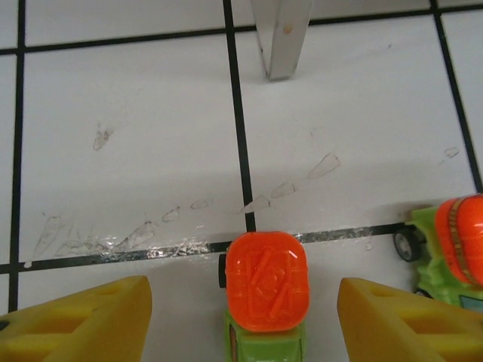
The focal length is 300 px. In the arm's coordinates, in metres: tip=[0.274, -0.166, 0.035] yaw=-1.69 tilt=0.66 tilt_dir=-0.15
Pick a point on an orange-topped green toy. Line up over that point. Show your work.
Orange-topped green toy: pixel (264, 271)
Where the gripper would land: (244, 291)
Offset right in the image ≈ 0.005 m
Offset up in the image ≈ 0.007 m
Image right, in the arm's axes = (cos(yaw), sin(yaw)) = (cos(-1.69), sin(-1.69)) = (-0.119, -0.993)
Image up, in the arm's axes = (-sin(yaw), cos(yaw)) = (0.993, -0.119)
Move = offset right × image right + offset up × image up = 0.005 × (-0.119, -0.993) + 0.007 × (0.993, -0.119) = (0.006, -0.006) m
Target = tip + move = (0.274, -0.166) + (0.006, -0.006) = (0.280, -0.172) m
Distance to move = √(0.006² + (-0.006)²) = 0.008 m
Lined up before the move (within 0.02 m)? 0.008 < 0.02, so yes
